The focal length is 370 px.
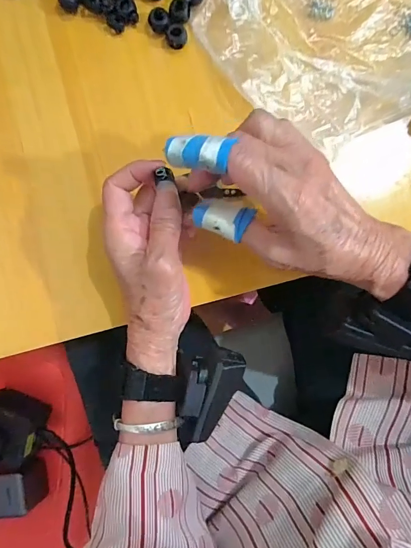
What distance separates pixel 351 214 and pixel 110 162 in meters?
0.198

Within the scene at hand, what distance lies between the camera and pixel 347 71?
1.011 feet

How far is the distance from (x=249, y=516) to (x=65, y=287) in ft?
0.778

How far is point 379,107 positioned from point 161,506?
1.125 ft

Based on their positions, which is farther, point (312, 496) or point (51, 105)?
point (51, 105)

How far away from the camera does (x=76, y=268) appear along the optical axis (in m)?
0.318

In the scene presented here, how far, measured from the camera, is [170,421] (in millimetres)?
275

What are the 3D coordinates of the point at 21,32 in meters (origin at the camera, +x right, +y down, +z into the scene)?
(-0.156, -0.205, 0.315)

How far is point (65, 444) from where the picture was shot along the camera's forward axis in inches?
19.24

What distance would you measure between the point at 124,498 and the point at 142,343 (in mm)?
105

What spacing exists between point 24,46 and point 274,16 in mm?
211

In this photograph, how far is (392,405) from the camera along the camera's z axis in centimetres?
32.5

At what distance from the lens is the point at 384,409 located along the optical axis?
32.6 centimetres

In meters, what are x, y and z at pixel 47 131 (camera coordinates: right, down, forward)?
(-0.133, -0.121, 0.314)

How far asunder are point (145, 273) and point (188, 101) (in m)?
0.161

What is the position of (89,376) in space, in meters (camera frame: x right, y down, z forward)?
(-0.124, 0.109, 0.397)

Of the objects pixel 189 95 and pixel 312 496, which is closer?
pixel 312 496

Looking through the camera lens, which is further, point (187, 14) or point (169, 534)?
point (187, 14)

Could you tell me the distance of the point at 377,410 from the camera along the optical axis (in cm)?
32.8

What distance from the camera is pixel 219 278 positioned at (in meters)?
0.319

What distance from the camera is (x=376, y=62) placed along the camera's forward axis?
1.013ft
